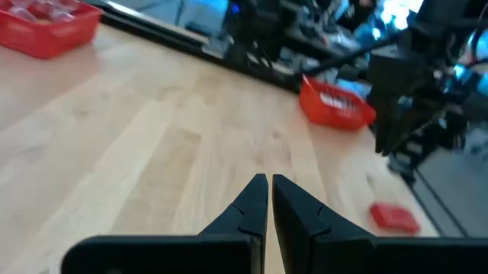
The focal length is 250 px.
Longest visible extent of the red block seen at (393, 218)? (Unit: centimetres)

I'd say 6.4 cm.

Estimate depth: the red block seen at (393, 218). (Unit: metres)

Somewhere near 0.330 m.

